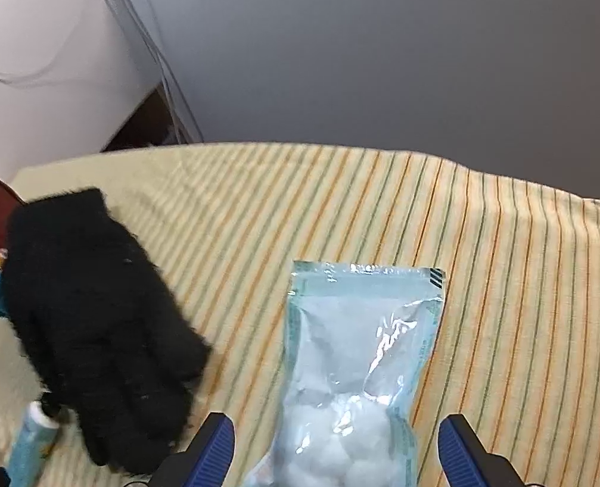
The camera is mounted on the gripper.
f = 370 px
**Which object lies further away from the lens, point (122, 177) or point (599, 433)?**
point (122, 177)

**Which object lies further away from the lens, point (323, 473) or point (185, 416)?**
point (185, 416)

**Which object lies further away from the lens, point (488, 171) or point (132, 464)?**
point (488, 171)

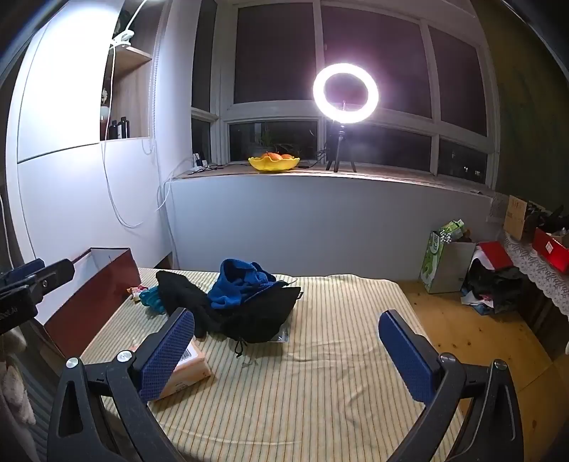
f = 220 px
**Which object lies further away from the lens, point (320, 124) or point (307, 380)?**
point (320, 124)

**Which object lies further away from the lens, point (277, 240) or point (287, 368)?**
point (277, 240)

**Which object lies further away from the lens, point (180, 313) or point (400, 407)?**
point (400, 407)

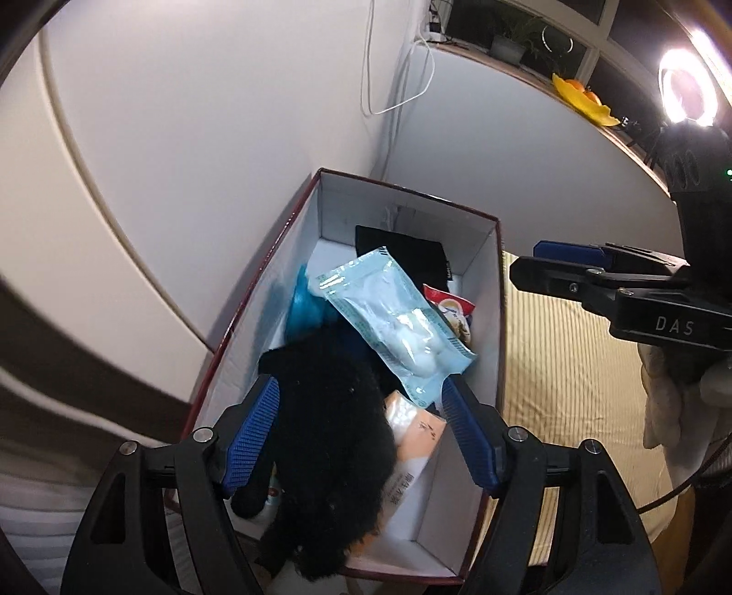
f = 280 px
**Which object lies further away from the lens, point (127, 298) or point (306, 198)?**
point (306, 198)

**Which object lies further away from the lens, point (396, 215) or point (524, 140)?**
point (524, 140)

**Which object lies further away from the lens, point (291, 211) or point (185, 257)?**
point (291, 211)

